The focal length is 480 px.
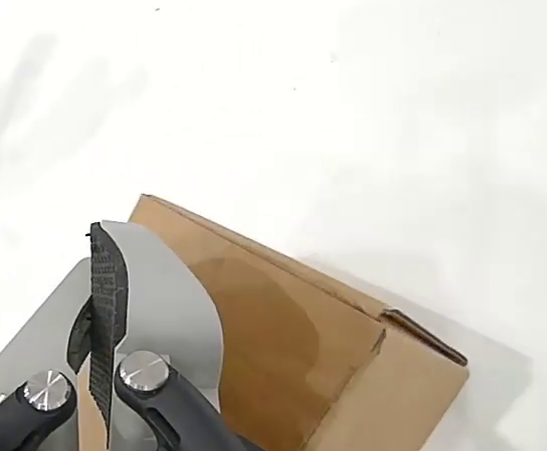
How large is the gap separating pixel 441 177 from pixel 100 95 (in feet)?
0.719

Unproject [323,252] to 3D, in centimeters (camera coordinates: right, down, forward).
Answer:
(1.7, 1.3, 20.0)

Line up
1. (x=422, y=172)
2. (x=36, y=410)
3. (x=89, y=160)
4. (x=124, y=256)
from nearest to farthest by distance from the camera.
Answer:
(x=36, y=410)
(x=124, y=256)
(x=422, y=172)
(x=89, y=160)

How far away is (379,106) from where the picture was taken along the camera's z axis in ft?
0.685

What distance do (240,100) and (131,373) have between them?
0.607 feet

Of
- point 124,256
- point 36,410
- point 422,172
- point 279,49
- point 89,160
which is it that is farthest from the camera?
point 89,160

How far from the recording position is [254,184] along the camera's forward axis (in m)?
0.226

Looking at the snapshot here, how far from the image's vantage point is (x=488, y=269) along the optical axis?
172 millimetres

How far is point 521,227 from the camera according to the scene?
172 mm

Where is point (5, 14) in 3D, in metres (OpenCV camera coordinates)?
(-0.258, -0.208, 0.434)

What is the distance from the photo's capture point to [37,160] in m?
0.326

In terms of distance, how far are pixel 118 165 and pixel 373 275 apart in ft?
0.536

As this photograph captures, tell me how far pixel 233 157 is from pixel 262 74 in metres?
0.043

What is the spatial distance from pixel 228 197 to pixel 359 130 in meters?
0.063

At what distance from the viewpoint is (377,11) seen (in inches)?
8.80

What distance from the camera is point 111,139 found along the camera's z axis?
290 mm

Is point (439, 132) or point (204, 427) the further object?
point (439, 132)

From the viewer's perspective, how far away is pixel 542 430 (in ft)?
0.496

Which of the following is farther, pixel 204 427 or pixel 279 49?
pixel 279 49

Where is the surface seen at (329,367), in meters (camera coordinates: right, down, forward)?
(0.012, 0.035, 0.121)

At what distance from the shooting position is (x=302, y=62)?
0.234 metres

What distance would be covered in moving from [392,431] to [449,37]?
0.468 ft

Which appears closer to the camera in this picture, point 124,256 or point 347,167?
point 124,256
